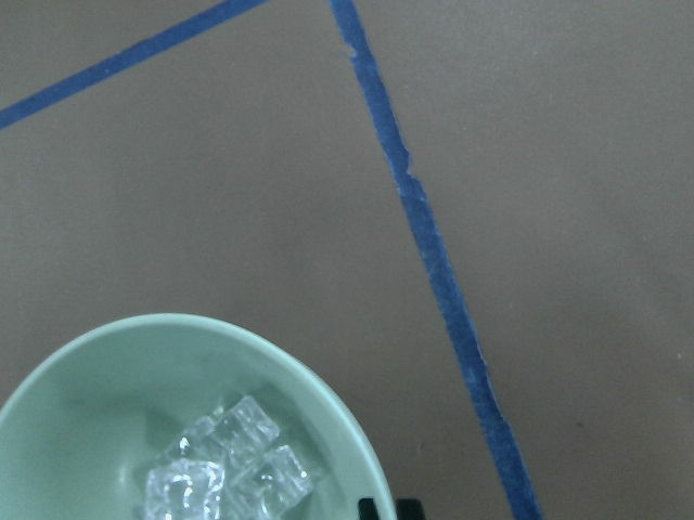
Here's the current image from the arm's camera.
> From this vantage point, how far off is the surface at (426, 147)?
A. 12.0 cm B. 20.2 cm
B.
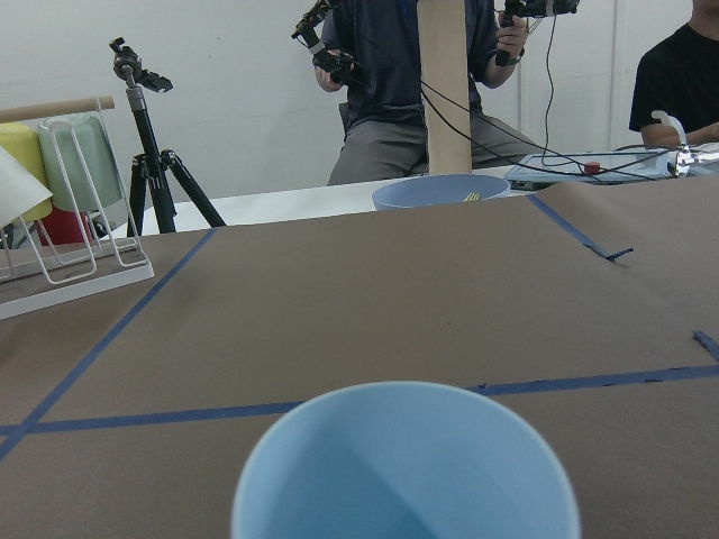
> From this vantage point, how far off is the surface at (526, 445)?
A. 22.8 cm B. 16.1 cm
B.
